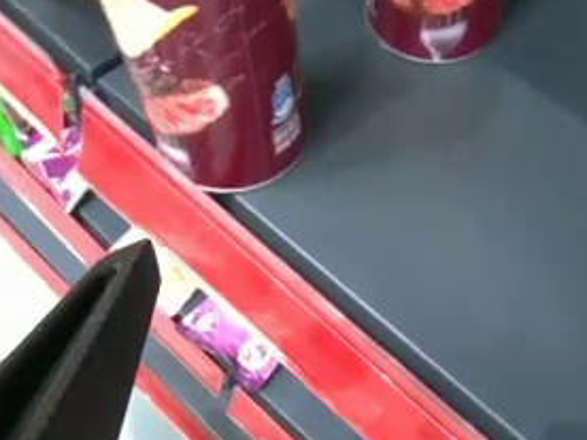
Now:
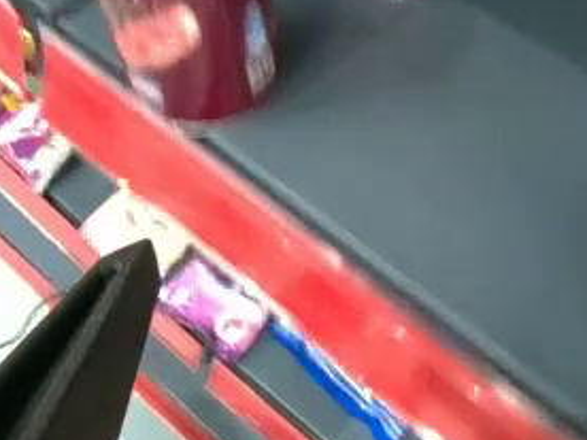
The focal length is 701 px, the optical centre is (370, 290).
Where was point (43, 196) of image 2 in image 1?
[72, 215]
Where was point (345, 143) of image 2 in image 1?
[372, 212]
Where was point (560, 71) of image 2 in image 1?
out of view
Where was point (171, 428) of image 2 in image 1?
out of view
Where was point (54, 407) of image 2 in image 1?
on the gripper
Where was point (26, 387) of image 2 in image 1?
on the gripper
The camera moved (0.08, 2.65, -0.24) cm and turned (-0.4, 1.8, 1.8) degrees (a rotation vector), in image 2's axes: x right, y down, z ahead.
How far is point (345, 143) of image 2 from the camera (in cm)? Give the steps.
Match in image 1: (372, 212)
Lens distortion: small
Corrected for the turn = (372, 212) rotated by (0.4, -1.8, -1.8) degrees = (347, 207)
Parallax in y = 207 - 143 = 64 px
Pixels from centre = 207 - 290 = -83 px
Depth = (focal length * move down - pixels from centre * move ahead) / parallax = (701 * 2.65 - (-83) * (-0.24)) / 64 = (1857.65 - 19.92) / 64 = 1837.73 / 64 = 28.7 cm
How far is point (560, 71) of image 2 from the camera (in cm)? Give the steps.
Match in image 1: out of view, so can't triangulate
Depth by eye: about 30.6 cm
